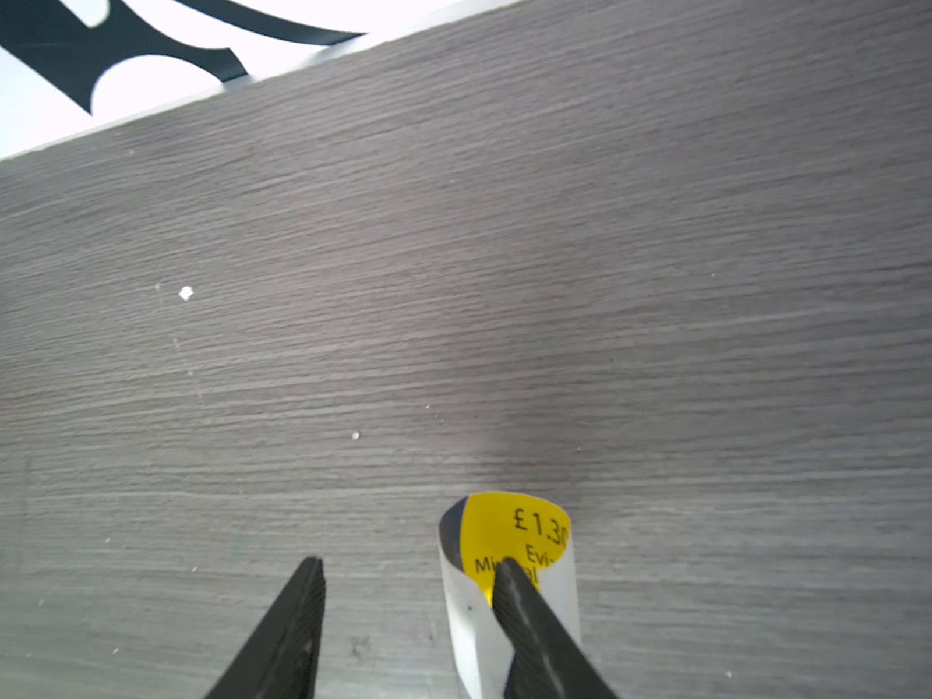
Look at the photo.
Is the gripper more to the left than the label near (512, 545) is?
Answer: yes
